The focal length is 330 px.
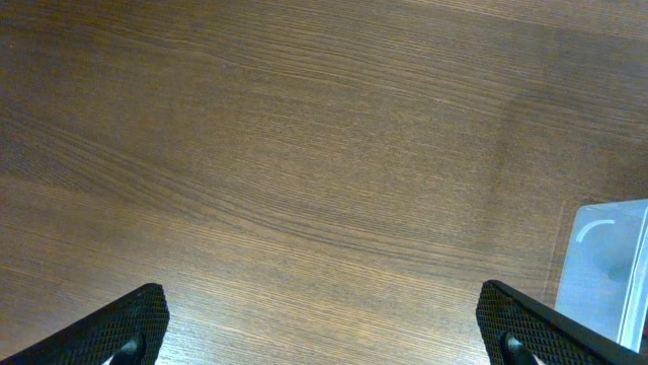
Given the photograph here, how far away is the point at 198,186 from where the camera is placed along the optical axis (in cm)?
34.8

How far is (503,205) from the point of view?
0.324 metres

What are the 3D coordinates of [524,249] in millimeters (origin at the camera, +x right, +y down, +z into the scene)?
(196, 65, 319)

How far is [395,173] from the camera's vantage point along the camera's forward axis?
1.096 ft

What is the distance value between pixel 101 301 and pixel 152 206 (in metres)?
0.113

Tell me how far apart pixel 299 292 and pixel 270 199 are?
0.323 feet

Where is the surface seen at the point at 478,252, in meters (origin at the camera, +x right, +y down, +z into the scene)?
(0.151, 0.068, 0.322)

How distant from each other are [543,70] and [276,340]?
38.4 centimetres

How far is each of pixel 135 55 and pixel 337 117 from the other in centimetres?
24.0

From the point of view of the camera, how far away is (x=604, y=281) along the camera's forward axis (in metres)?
0.311

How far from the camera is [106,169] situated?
0.357 meters

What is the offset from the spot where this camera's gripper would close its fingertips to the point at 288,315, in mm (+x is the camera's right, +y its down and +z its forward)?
(-36, 99, 235)

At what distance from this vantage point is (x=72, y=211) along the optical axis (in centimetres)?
35.6

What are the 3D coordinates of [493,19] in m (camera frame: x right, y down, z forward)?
(0.177, -0.171, 0.341)

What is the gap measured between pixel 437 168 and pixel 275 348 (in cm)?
24.3

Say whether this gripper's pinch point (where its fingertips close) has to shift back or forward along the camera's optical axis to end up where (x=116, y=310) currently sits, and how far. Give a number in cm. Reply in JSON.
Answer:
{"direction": "back", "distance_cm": 2.1}

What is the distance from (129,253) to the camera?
34.7cm

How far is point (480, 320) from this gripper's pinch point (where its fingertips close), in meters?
0.047

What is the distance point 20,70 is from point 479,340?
57.6cm

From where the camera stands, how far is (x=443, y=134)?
334 mm

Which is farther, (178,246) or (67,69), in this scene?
(67,69)

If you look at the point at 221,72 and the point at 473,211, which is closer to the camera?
the point at 473,211

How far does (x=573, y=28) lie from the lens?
1.095 feet

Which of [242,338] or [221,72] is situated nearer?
[242,338]

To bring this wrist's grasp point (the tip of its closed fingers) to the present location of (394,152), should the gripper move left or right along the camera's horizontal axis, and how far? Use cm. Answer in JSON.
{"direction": "right", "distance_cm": 7.2}
